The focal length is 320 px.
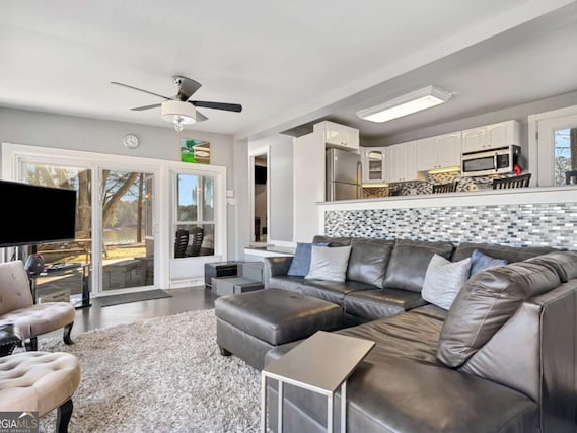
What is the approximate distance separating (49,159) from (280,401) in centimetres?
505

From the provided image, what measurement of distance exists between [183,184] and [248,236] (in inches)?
62.0

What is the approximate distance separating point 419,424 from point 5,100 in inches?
218

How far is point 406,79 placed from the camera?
3.33 meters

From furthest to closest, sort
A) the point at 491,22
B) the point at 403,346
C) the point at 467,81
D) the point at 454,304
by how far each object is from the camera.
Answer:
the point at 467,81
the point at 491,22
the point at 403,346
the point at 454,304

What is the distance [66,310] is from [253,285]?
2125 millimetres

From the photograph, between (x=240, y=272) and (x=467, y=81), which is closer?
(x=467, y=81)

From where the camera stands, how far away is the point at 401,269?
312 cm

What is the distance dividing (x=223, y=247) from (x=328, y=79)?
3629mm

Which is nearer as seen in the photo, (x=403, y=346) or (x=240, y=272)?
(x=403, y=346)

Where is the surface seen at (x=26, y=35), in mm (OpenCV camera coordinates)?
(-2203, -1523, 2782)

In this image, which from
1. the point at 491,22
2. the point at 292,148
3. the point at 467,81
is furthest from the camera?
the point at 292,148

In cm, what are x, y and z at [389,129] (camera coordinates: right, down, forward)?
(193, -165, 604)

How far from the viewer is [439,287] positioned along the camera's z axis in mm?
2542

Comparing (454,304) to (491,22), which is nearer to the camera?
(454,304)

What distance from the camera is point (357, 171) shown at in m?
5.40

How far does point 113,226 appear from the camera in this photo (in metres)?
5.20

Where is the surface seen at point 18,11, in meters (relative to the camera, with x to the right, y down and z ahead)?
(-2.01, -1.53, 2.46)

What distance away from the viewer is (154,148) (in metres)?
5.47

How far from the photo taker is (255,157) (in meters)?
8.13

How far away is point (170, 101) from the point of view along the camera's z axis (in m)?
3.41

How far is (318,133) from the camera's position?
497 centimetres

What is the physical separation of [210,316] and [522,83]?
4680 mm
